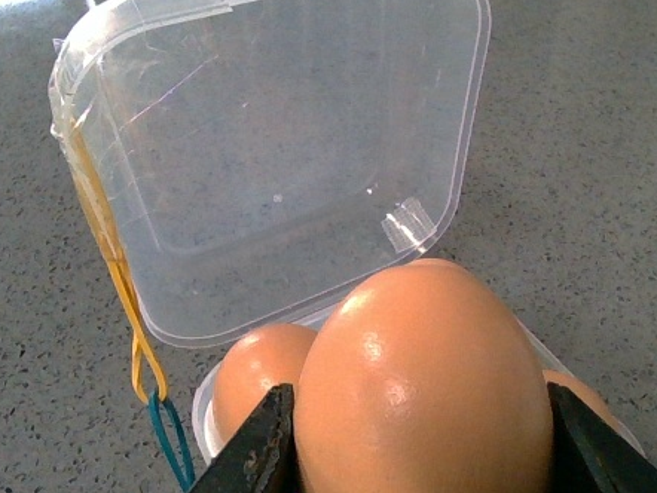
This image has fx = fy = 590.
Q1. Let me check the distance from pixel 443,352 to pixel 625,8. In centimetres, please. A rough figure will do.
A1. 49

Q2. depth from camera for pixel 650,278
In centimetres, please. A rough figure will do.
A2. 24

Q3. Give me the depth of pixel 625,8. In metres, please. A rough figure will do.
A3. 0.47

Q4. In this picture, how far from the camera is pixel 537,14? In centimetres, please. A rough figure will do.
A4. 47

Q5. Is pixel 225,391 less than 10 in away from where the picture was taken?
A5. Yep

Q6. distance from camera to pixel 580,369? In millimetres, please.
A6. 213

